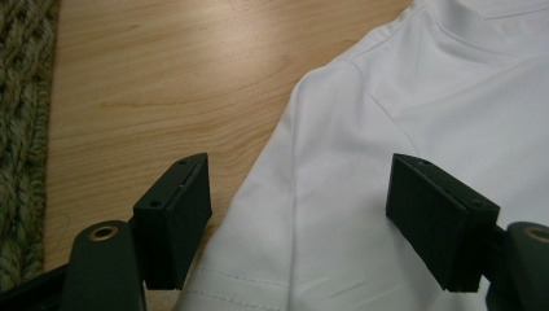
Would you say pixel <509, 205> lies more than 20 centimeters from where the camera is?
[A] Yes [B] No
[B] No
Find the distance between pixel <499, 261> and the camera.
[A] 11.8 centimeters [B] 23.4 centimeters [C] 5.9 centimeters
[C] 5.9 centimeters
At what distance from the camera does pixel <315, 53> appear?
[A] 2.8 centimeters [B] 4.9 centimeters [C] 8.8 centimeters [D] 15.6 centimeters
[D] 15.6 centimeters
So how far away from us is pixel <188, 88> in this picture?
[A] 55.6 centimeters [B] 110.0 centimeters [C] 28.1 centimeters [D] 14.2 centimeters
[D] 14.2 centimeters
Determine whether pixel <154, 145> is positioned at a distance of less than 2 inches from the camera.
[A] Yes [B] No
[B] No
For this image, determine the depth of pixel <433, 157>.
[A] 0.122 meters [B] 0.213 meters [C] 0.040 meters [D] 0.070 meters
[A] 0.122 meters
